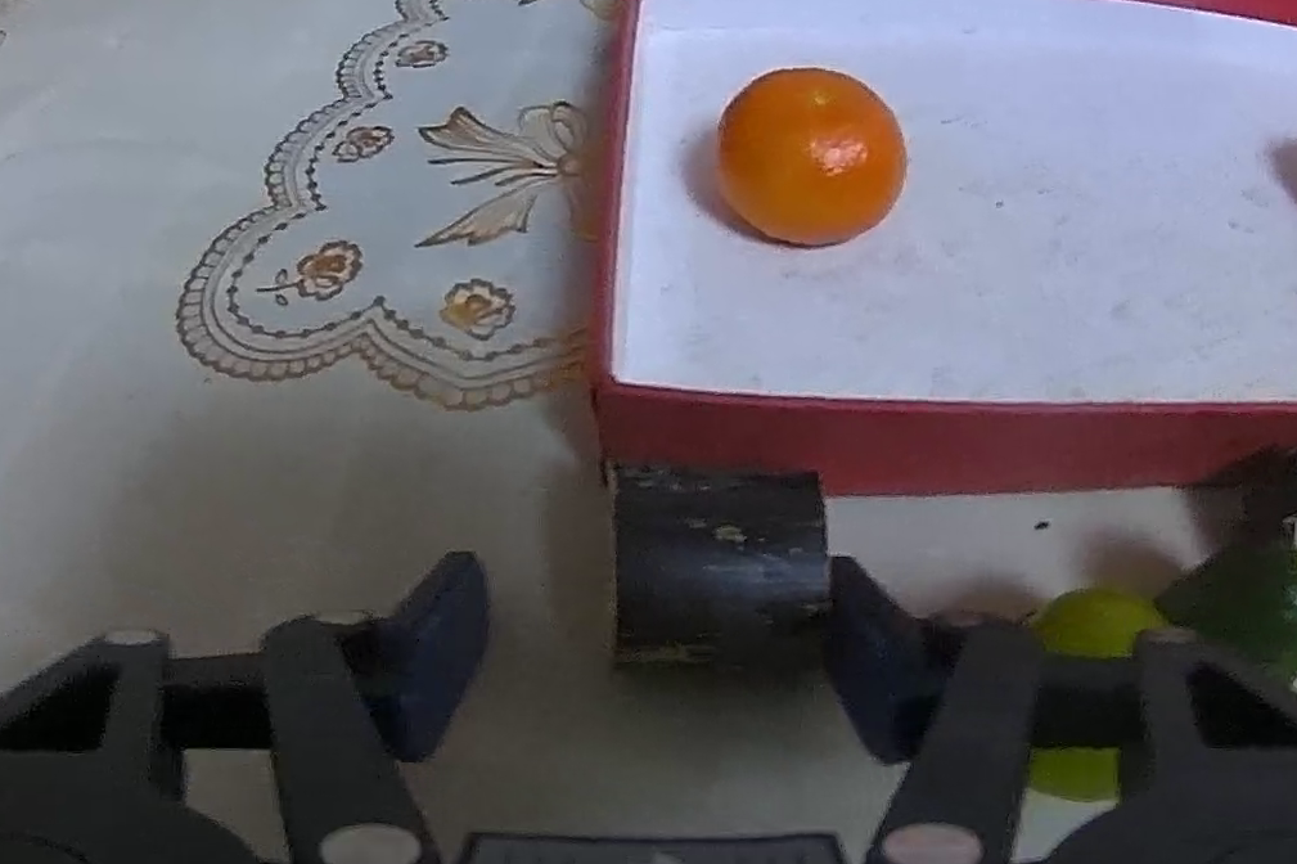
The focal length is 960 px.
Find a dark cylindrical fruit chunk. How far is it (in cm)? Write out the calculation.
Location: (720, 558)
Edges: (615, 566), (827, 572)
Size in pixels = √((827 − 615)² + (572 − 566)²) = 212 px
Real size ≈ 3.1 cm
Depth = focal length × real size ÷ size in pixels = 960 × 3.1 ÷ 212 = 14.0 cm
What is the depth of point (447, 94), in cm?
28.0
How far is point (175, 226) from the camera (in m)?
0.243
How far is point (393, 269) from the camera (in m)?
0.227
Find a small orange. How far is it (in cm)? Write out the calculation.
Location: (813, 157)
Edges: (717, 156), (905, 156)
Size in pixels = 905 − 717 = 188 px
Real size ≈ 4.3 cm
Depth = focal length × real size ÷ size in pixels = 960 × 4.3 ÷ 188 = 22.0 cm
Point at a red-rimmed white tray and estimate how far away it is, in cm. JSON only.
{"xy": [1106, 279], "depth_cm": 21.6}
